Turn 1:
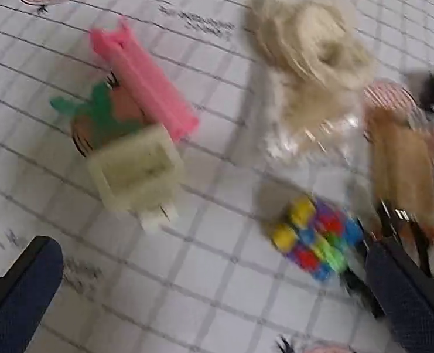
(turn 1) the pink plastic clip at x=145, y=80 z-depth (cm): 22.4
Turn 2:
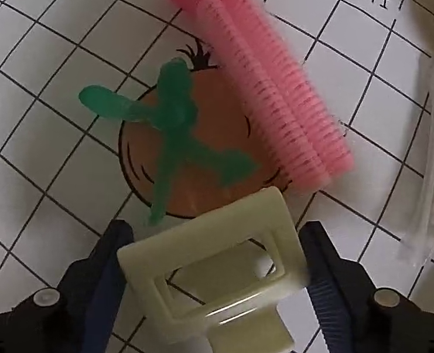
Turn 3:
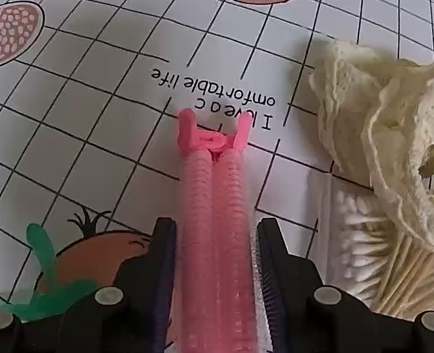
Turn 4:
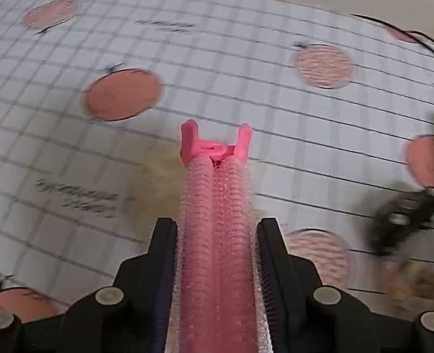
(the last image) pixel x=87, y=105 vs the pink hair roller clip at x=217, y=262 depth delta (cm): 18.9
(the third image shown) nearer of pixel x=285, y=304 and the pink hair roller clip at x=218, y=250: pixel x=285, y=304
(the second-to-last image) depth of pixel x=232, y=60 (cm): 18.8
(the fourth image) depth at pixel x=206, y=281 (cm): 10.3
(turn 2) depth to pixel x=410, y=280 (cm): 12.8
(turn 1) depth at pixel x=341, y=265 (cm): 18.5
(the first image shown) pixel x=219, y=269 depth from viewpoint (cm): 20.7
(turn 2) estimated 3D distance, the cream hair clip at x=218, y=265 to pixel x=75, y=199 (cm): 6.2
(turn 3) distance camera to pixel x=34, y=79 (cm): 17.8
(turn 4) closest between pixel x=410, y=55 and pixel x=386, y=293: pixel x=386, y=293
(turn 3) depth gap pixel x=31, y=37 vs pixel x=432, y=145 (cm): 4.8
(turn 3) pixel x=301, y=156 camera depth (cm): 17.1
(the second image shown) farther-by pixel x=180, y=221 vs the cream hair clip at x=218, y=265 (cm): 2.6
